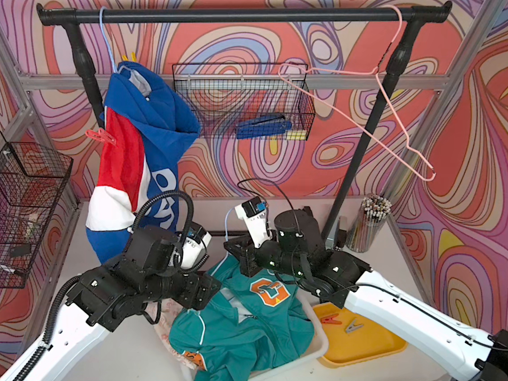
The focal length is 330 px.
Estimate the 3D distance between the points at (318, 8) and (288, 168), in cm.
49.3
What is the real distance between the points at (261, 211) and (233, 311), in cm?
23.3
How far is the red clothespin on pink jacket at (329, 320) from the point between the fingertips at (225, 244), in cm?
41.9
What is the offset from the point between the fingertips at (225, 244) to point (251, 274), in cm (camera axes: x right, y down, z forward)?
4.9, 5.4, -8.0
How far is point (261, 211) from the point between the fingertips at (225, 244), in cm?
13.7
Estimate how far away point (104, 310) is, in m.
0.433
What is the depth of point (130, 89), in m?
0.591
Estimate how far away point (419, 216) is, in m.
1.083
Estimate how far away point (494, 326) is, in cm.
78.7
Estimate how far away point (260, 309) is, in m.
0.752
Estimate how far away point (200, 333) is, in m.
0.687
